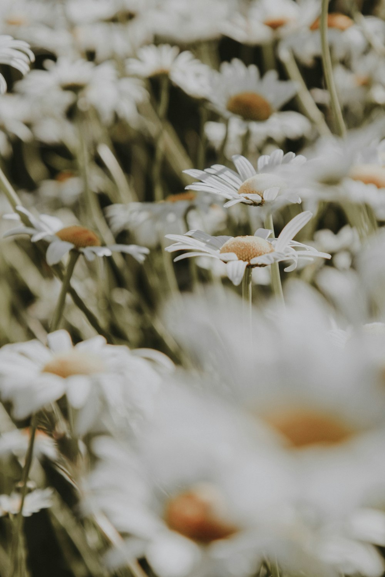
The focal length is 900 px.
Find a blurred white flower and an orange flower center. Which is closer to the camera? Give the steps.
Blurred white flower: at (70, 239), depth ≈ 32.1 cm
Orange flower center: at (308, 427), depth ≈ 19.8 cm
Comparison: 19.8 < 32.1
Closer to the camera: orange flower center
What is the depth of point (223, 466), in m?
0.188
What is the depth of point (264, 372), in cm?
21.0
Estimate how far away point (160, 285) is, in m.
0.462
